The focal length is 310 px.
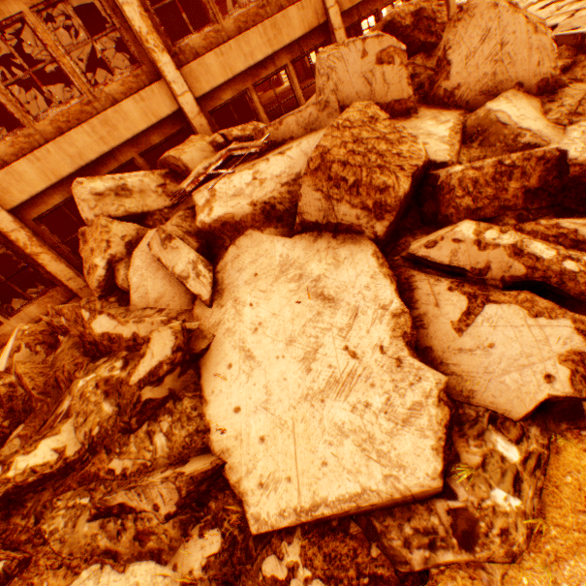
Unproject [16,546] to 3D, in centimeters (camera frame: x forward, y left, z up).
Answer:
(316, 273, -251)

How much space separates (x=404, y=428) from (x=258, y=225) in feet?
12.0

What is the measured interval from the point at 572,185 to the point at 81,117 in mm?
9267

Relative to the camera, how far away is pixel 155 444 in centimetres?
370

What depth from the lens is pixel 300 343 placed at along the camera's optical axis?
3694 millimetres

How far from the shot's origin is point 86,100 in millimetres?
6982

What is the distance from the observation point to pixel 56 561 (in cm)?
315

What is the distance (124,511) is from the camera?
11.0 feet

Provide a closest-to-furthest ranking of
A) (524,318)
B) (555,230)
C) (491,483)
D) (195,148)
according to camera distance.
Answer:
(491,483) → (524,318) → (555,230) → (195,148)

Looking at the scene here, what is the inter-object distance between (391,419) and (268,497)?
141 centimetres

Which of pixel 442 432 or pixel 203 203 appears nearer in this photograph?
pixel 442 432

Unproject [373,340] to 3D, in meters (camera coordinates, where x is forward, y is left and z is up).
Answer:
(3.30, -0.86, -0.50)

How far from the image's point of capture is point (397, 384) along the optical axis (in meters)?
2.98

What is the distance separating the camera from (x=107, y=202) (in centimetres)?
636

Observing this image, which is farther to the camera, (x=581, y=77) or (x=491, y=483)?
(x=581, y=77)

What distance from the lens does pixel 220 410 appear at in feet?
12.3

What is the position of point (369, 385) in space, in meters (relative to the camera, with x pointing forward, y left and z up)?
(3.09, -0.77, -0.93)

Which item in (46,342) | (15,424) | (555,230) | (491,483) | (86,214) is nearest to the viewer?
(491,483)

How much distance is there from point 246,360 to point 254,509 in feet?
5.08

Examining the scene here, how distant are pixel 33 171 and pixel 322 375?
7883 millimetres

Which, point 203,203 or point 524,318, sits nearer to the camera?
point 524,318

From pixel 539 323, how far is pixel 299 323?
245 cm

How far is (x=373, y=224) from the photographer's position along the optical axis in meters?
3.86
